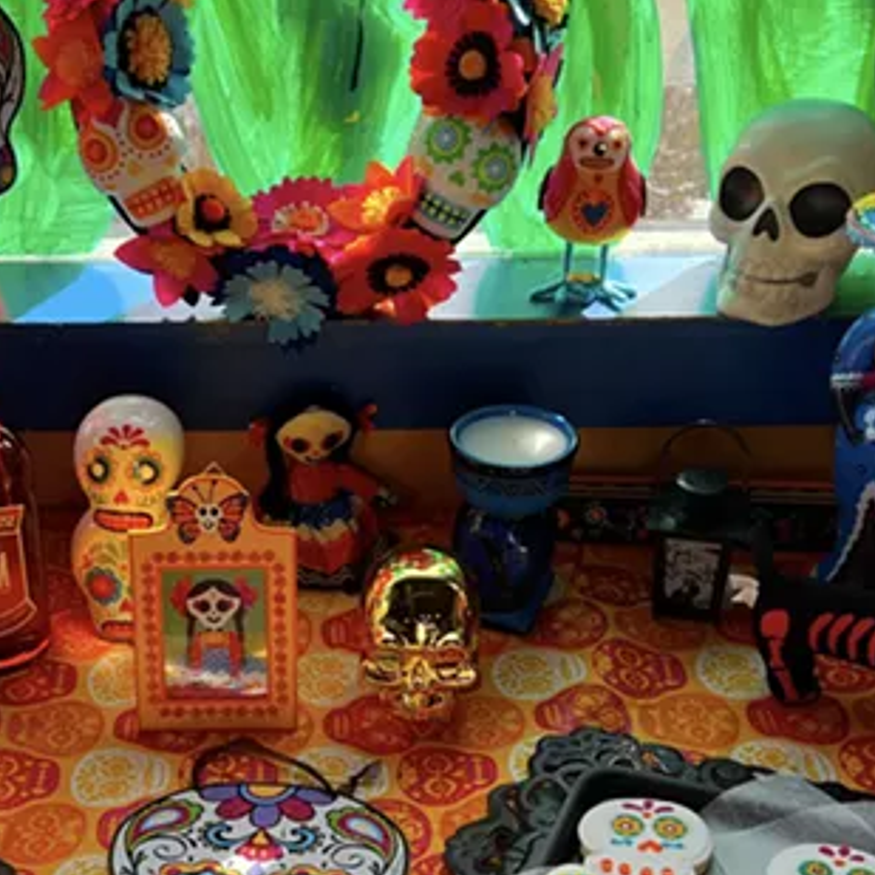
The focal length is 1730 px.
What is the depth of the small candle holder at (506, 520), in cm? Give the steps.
Endpoints: (525, 406), (485, 626)
Physical size: about 17.2 cm
Apparent size = sqrt((525 - 485)^2 + (626 - 406)^2) = 224 px
Distance = focal length * physical size / apparent size = 1730 * 17.2 / 224 = 132.8 cm
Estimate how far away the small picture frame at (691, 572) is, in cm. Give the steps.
Endpoints: (692, 537), (692, 620)
Physical size: about 6.5 cm
Apparent size = 620 - 537 = 83 px
Distance = focal length * physical size / apparent size = 1730 * 6.5 / 83 = 135.5 cm
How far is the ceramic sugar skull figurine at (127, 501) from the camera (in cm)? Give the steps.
Endpoints: (130, 394), (124, 642)
Physical size: about 19.1 cm
Apparent size = sqrt((130 - 124)^2 + (642 - 394)^2) = 248 px
Distance = focal length * physical size / apparent size = 1730 * 19.1 / 248 = 133.2 cm
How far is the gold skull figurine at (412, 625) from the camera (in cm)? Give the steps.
Endpoints: (420, 548), (419, 724)
Physical size: about 12.5 cm
Apparent size = sqrt((420 - 419)^2 + (724 - 548)^2) = 176 px
Distance = focal length * physical size / apparent size = 1730 * 12.5 / 176 = 122.9 cm
